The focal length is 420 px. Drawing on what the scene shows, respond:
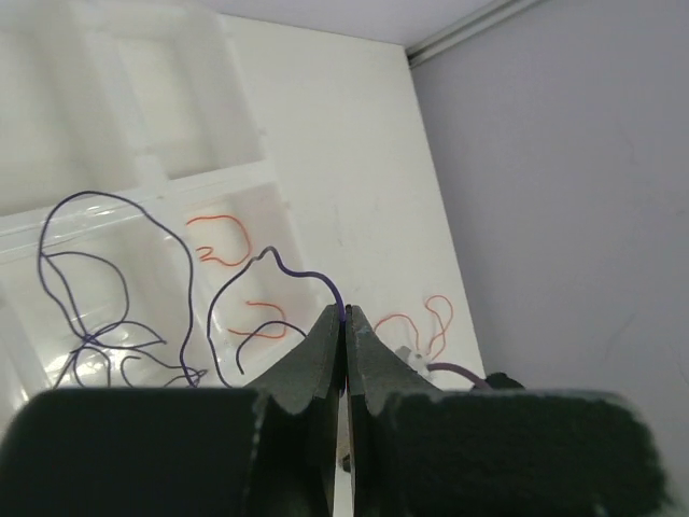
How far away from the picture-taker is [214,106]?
410 millimetres

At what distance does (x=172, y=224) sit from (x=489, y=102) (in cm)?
61.1

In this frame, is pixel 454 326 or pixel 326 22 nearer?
pixel 326 22

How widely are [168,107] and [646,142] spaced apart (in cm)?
64.0

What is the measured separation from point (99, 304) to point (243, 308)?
0.136 meters

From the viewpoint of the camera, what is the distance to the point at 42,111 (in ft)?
1.071

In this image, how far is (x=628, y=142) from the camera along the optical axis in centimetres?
62.0

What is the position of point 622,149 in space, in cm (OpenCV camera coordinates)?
(41.2, -17.4, 62.6)

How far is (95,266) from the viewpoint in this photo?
34.0 cm

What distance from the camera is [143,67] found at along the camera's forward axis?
15.30 inches

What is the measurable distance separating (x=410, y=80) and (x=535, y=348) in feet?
1.783

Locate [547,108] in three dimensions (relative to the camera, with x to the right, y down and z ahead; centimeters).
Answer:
(32.2, -25.3, 67.5)

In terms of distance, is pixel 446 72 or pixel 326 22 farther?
pixel 446 72

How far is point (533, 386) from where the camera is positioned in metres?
0.814

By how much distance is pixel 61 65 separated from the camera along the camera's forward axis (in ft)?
1.046

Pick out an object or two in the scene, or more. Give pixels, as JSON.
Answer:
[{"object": "dark purple wire", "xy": [291, 273]}]

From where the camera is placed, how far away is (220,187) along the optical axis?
1.159ft

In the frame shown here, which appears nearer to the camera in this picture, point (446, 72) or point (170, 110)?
point (170, 110)
